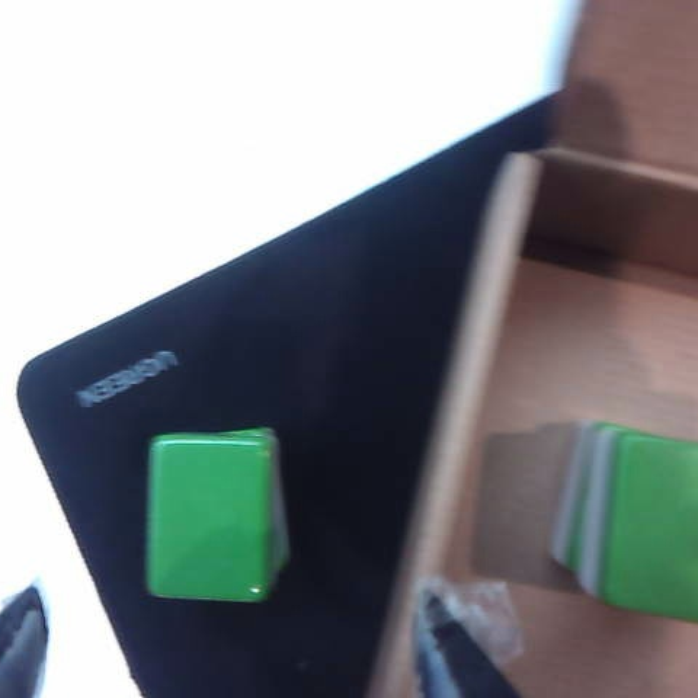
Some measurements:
The arm's lateral step to align the jaws with the box located at x=604, y=313 is 10.8 cm to the right.
Along the tool axis, the box located at x=604, y=313 sits beyond the tool tip by 12.8 cm.
